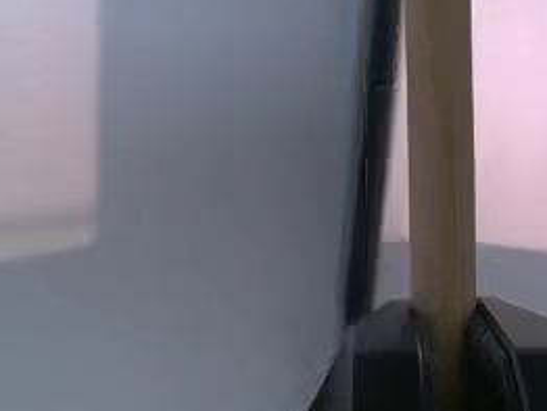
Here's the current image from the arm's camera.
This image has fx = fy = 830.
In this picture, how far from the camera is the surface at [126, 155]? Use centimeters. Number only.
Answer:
80.3
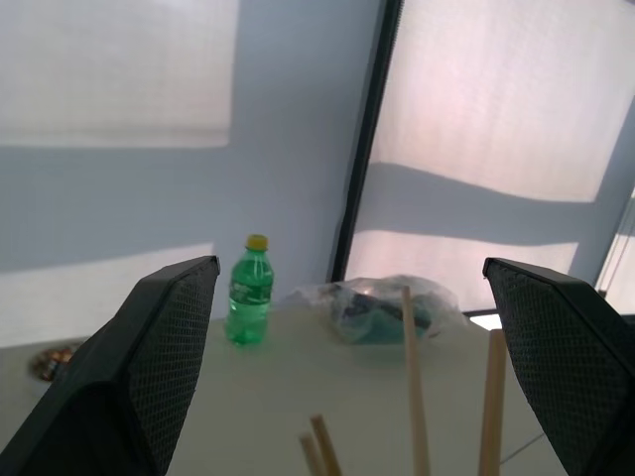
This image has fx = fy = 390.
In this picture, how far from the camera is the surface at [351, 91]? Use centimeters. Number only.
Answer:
87.9
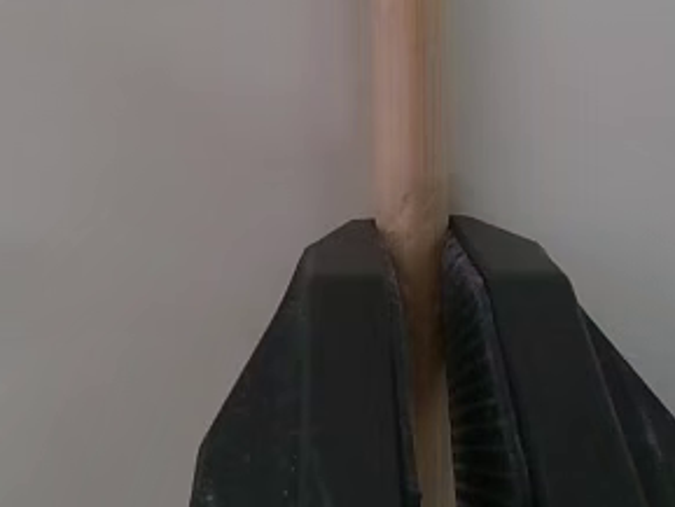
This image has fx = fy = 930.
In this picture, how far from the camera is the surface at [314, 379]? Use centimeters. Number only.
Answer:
7.0
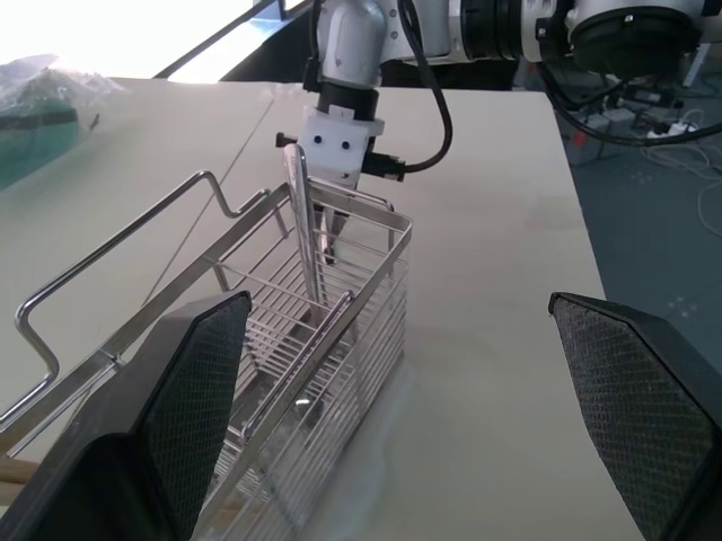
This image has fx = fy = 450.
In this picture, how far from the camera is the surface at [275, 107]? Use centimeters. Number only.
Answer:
62.3
